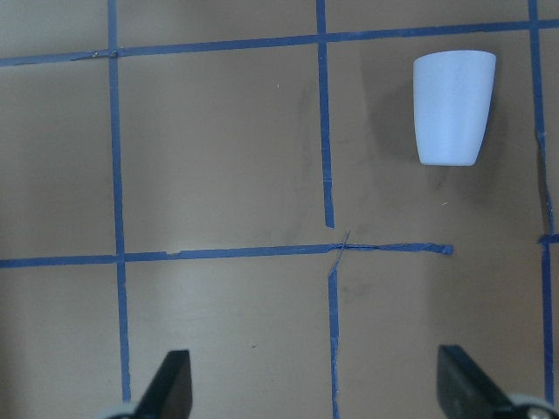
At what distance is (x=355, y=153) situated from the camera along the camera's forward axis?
462mm

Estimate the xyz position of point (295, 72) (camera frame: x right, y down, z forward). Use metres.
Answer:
(0.017, -0.160, 0.466)

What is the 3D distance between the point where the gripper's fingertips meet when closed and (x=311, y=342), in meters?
0.31

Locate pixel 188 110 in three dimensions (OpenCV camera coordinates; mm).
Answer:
(-107, -117, 471)

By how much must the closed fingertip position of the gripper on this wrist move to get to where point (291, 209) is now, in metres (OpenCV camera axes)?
(0.000, -0.060, 0.303)

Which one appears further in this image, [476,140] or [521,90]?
[521,90]

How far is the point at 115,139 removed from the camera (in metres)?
0.47

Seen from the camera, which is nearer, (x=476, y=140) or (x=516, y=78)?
(x=476, y=140)

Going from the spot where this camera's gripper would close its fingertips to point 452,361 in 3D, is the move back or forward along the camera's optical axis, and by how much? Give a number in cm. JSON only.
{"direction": "back", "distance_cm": 2.7}

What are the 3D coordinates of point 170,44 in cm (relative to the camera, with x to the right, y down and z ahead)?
(-12.8, -19.5, 47.3)

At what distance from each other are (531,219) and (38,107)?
22.95 inches

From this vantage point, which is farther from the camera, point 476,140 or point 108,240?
point 108,240

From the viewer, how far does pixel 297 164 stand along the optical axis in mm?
464

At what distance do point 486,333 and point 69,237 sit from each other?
1.608ft

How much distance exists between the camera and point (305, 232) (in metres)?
0.46

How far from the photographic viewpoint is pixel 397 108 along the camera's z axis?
461 mm

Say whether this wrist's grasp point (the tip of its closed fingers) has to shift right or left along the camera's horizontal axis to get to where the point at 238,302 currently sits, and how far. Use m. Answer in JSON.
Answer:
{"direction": "left", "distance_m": 0.060}

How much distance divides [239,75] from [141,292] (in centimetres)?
27.6

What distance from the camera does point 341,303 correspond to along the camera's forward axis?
0.46m

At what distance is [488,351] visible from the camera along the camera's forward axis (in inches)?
17.72

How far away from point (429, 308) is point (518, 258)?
0.372 ft

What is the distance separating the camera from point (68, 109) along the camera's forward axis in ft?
1.57

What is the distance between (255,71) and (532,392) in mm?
477

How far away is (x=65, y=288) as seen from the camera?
1.558 ft

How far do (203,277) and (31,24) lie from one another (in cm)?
36.7
